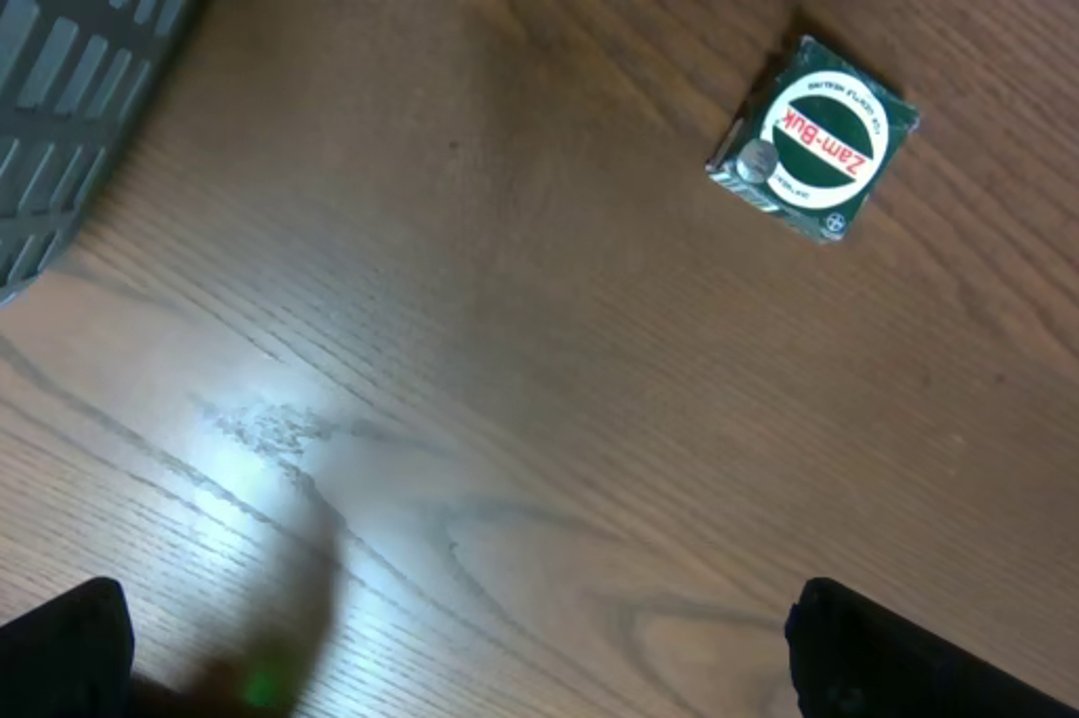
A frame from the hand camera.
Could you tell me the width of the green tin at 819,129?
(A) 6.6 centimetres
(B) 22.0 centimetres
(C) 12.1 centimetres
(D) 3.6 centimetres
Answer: A
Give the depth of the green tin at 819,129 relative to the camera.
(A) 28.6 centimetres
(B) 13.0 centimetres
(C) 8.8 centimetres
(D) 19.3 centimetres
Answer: A
